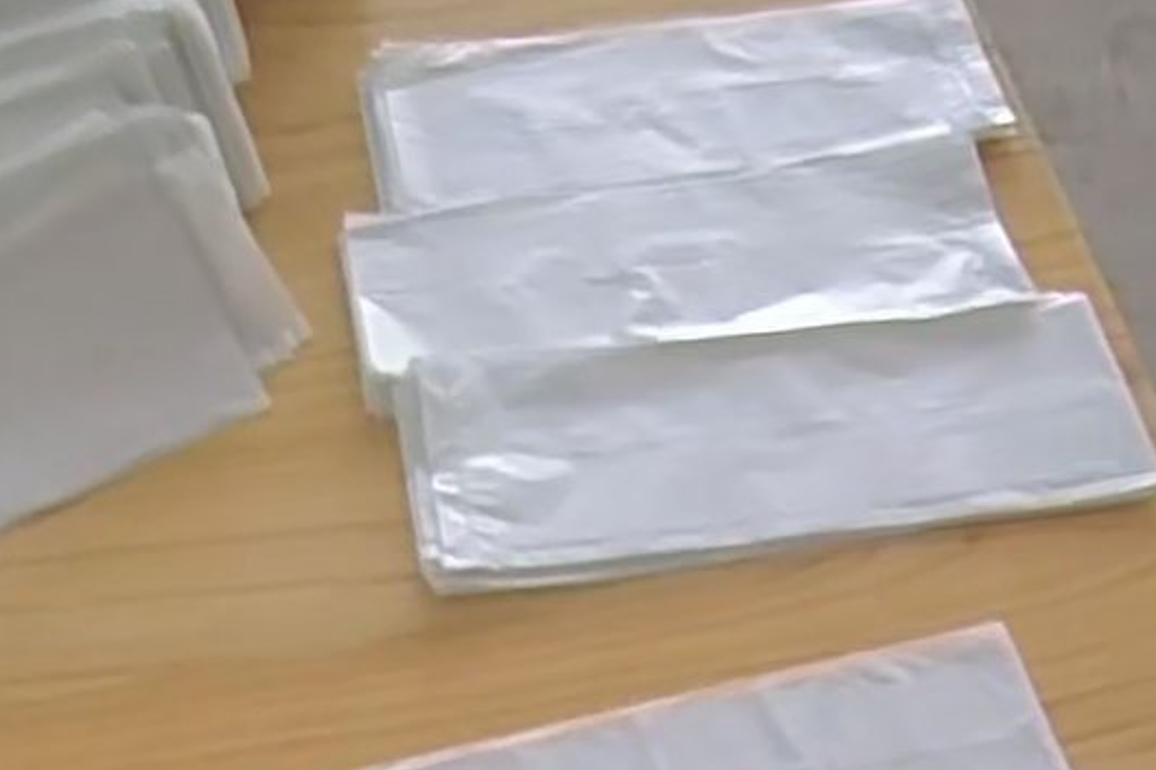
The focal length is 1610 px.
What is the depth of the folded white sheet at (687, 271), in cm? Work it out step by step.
Endpoints: (351, 314), (993, 201)
Actual span: about 24.8 cm
Span in pixels = sqrt((993 - 351)^2 + (314 - 201)^2) = 652 px
Distance = focal length * actual span / span in pixels = 1610 * 24.8 / 652 = 61.2 cm
